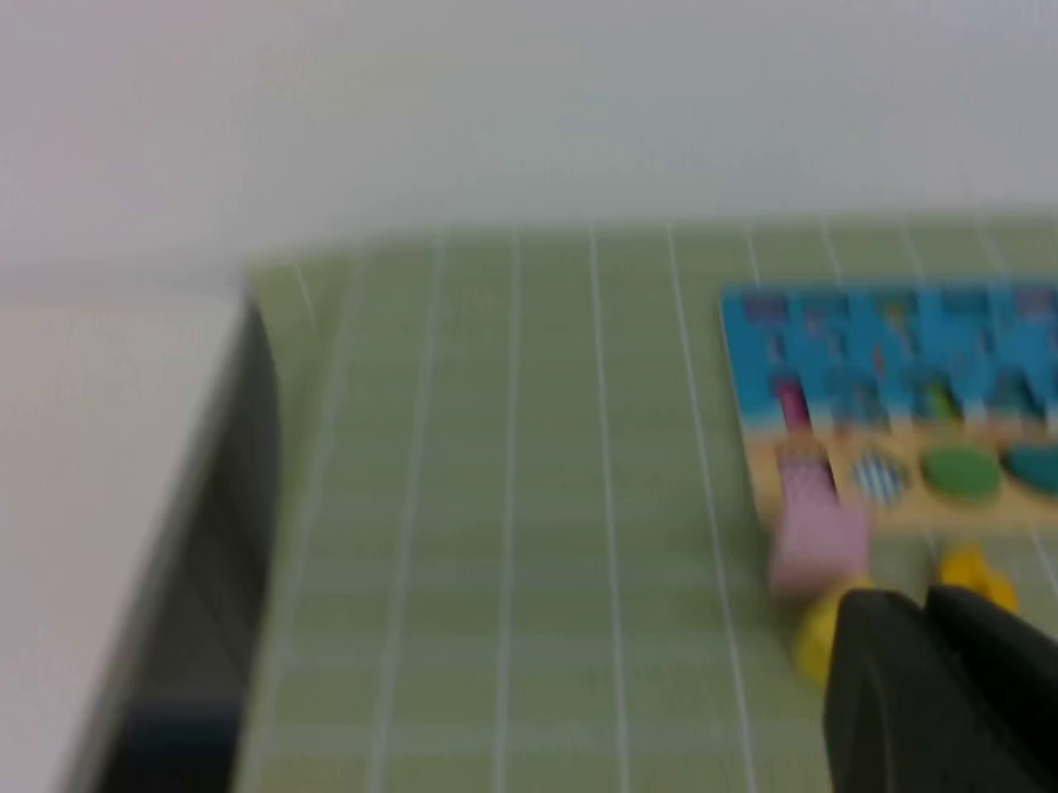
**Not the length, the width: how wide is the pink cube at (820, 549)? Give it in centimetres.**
3.8 centimetres

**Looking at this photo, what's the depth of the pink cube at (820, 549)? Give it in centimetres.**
41.8 centimetres

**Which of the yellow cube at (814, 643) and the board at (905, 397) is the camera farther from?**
the board

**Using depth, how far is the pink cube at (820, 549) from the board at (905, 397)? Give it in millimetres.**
145 millimetres

